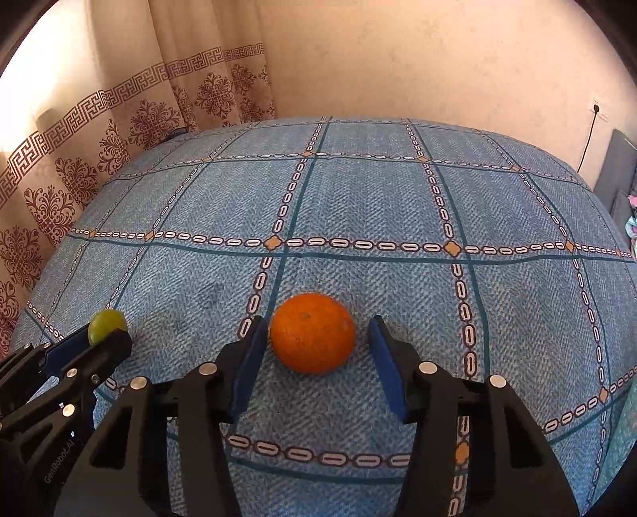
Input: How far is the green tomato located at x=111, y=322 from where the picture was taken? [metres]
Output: 0.105m.
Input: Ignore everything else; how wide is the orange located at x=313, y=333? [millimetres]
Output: 38mm.
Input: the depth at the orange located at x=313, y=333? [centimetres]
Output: 10.0cm.
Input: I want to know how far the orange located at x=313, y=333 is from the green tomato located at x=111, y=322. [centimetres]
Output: 12.1cm.
